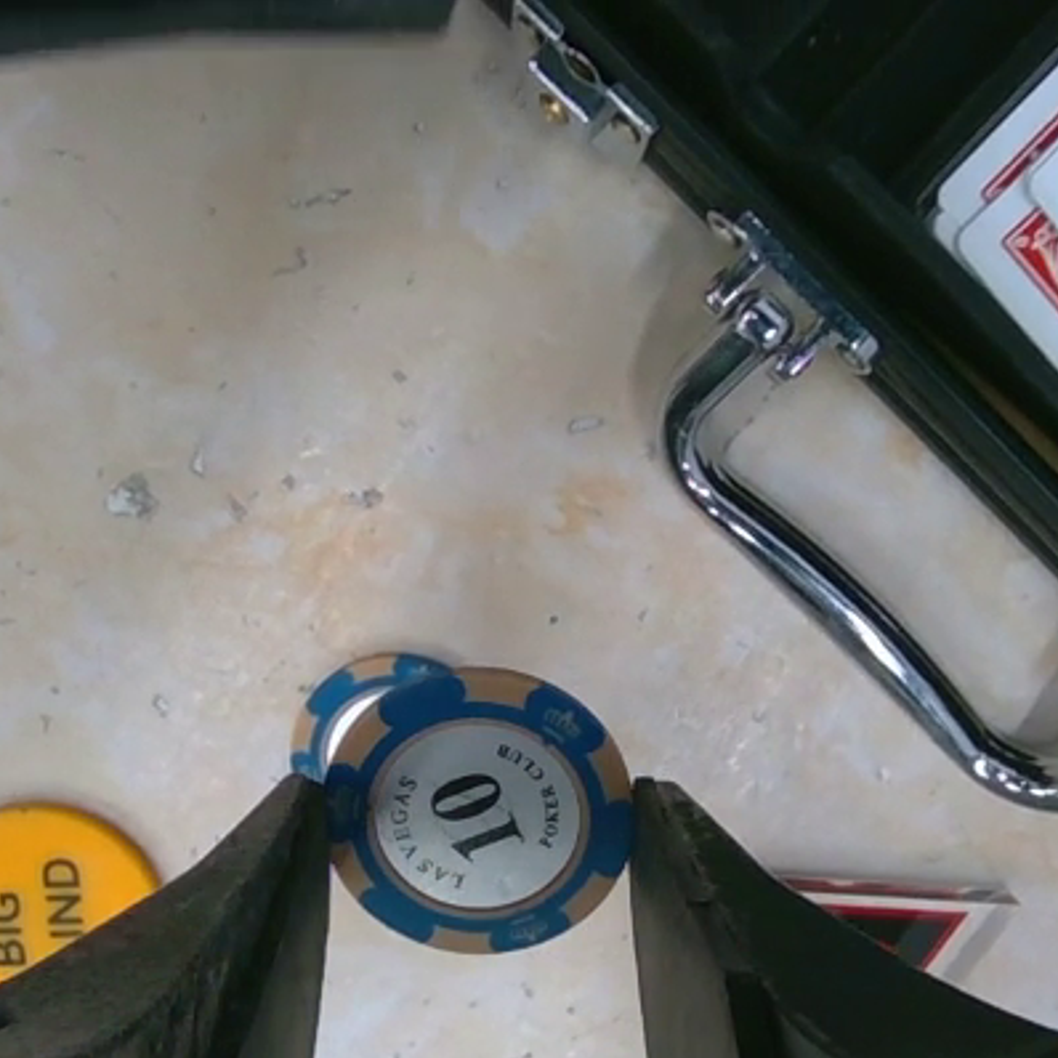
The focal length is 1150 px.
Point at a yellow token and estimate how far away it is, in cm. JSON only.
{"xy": [33, 873], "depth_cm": 22.2}
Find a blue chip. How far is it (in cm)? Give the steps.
Position in the image: (479, 785)
Opposite edges: (478, 668), (478, 950)
Apparent span = 950 - 668 = 282 px
True span ≈ 3.7 cm
Depth = focal length * true span / apparent span = 1150 * 3.7 / 282 = 15.1 cm
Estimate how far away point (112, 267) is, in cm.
20.7
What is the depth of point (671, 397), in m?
0.21
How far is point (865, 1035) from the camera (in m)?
0.07
